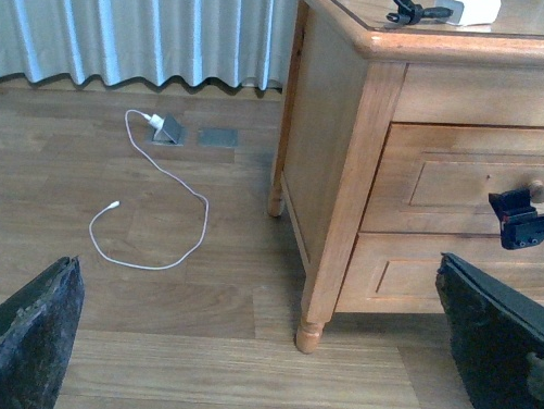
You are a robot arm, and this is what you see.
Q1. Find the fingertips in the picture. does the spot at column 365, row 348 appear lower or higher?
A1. lower

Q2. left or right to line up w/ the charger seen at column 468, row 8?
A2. right

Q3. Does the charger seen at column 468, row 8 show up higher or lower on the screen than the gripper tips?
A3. higher

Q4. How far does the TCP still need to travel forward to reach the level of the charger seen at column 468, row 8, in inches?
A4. around 14.3 in

